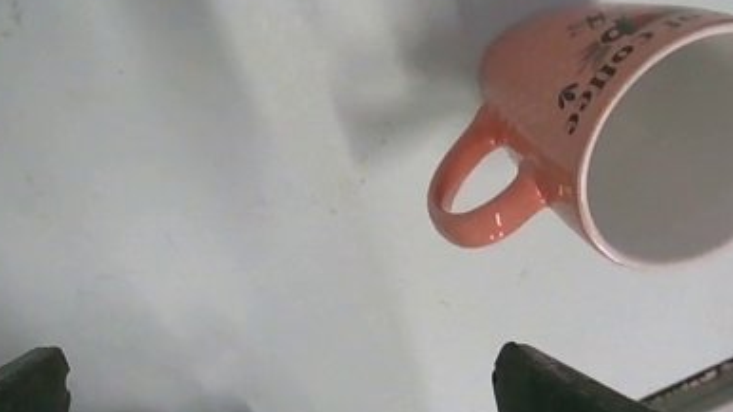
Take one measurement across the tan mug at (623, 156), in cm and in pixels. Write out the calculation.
True size: about 6.7 cm
Edges: (611, 258), (641, 7)
Size in pixels = sqrt((641 - 611)^2 + (258 - 7)^2) = 253 px
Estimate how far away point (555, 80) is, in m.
0.204
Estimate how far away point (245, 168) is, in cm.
25.8
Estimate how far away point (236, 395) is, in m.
0.305
